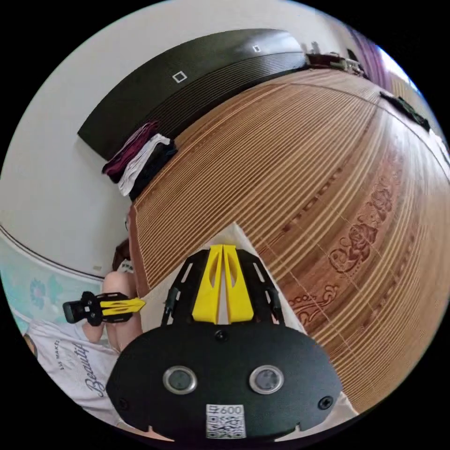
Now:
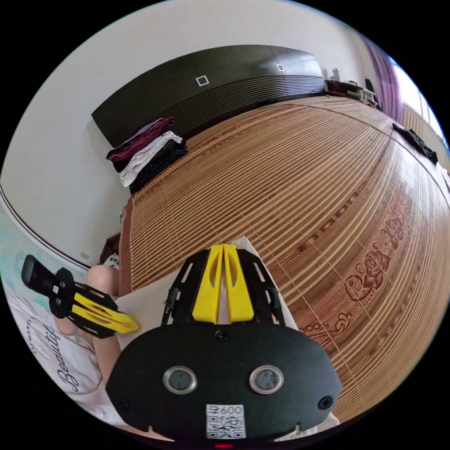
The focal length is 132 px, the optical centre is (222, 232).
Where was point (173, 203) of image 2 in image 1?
[172, 203]
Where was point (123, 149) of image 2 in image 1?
[116, 161]
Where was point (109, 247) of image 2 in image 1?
[119, 254]
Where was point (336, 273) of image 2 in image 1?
[320, 248]
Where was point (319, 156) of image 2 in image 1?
[301, 136]
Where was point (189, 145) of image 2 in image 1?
[177, 143]
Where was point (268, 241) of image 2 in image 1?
[256, 226]
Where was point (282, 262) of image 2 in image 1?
[270, 243]
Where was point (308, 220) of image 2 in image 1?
[291, 202]
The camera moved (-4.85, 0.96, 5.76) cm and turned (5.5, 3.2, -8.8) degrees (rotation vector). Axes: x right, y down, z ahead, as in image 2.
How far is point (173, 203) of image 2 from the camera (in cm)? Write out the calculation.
Same point in image 1: (172, 203)
Lens distortion: small
Corrected for the turn = (172, 203) rotated by (-5.5, -3.2, 8.8) degrees = (169, 208)
Disparity in y = 208 - 203 = 5 px, too small to triangulate
Depth by eye ≈ 64.9 cm
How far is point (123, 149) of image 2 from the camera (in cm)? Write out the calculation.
Same point in image 1: (116, 161)
Lens distortion: too large to triangulate
Depth by eye ≈ 71.3 cm
